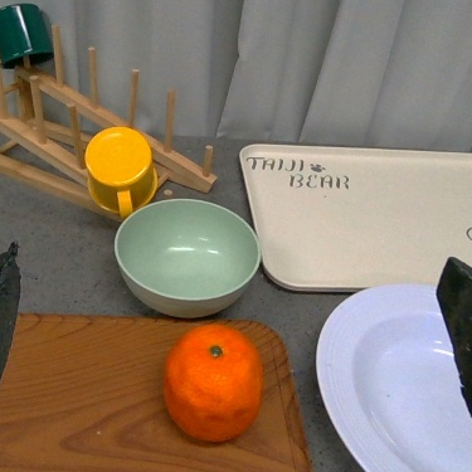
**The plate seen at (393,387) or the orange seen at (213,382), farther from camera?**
plate

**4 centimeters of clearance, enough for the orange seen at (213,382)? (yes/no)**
no

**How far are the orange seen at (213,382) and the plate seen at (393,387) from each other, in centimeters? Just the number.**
18

